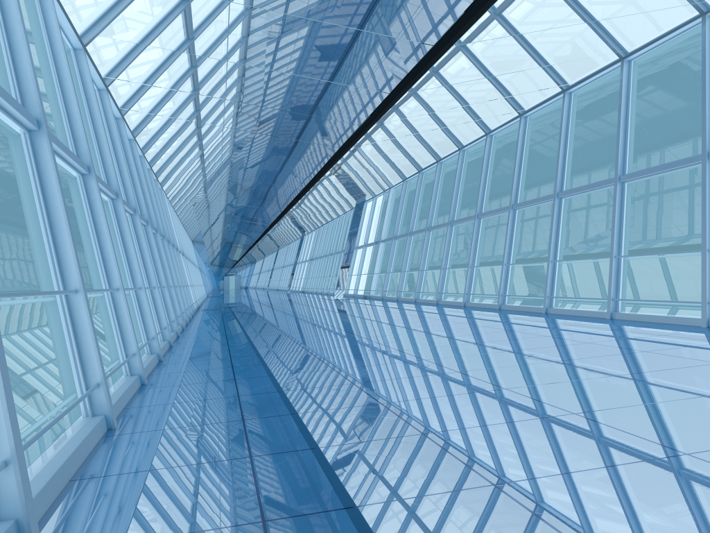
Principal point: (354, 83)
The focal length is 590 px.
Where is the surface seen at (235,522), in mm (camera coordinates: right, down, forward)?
(-484, 1775, 2377)

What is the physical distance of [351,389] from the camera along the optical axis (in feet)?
16.4

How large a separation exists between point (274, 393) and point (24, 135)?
181 ft

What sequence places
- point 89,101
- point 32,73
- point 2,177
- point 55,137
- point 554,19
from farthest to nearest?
point 2,177 → point 89,101 → point 554,19 → point 55,137 → point 32,73

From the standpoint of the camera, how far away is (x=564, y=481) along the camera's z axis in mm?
2582

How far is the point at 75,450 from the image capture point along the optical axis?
329 cm

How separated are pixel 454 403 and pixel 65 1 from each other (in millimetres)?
6378

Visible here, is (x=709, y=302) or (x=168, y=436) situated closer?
(x=168, y=436)

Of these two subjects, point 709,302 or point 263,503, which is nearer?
point 263,503

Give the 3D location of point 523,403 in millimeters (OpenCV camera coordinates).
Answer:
(1172, 2220, 4074)

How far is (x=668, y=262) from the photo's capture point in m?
41.0

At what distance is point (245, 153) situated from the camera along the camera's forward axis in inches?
571

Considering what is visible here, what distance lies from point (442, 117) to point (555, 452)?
9.23 metres

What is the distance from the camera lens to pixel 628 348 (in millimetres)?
6251

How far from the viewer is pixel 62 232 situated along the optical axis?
4471 mm

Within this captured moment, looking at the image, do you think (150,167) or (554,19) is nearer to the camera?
(554,19)

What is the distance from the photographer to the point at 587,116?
4401cm

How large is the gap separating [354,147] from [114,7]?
6.69 meters

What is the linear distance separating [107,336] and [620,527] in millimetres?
13548

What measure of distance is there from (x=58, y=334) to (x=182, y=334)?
19.8 feet

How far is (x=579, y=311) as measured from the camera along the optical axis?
403 inches

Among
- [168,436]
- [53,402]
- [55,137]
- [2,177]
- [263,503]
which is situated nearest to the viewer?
[263,503]

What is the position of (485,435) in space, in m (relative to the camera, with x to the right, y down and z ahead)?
(0.75, 2.02, 3.36)
